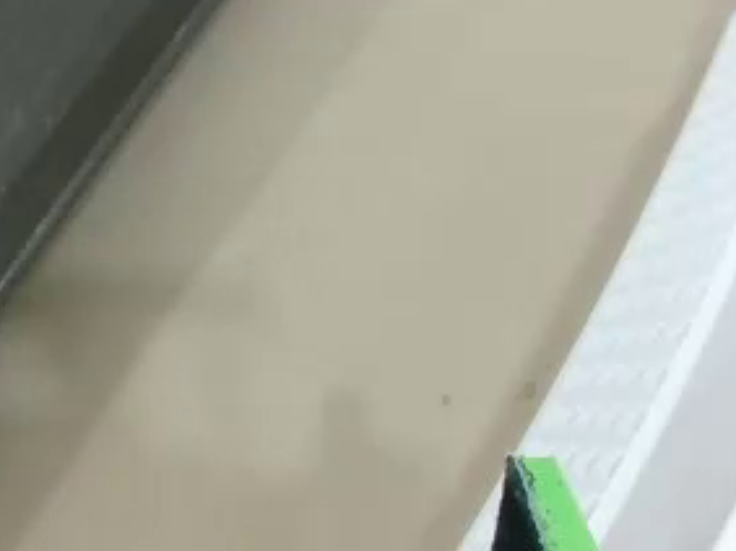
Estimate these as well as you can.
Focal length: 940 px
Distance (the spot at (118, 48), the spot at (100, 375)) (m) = 0.09
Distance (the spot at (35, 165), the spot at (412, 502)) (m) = 0.14
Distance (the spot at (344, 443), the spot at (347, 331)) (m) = 0.03
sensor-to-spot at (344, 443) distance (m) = 0.26
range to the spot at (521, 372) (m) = 0.28
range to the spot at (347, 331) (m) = 0.26
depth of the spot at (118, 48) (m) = 0.25
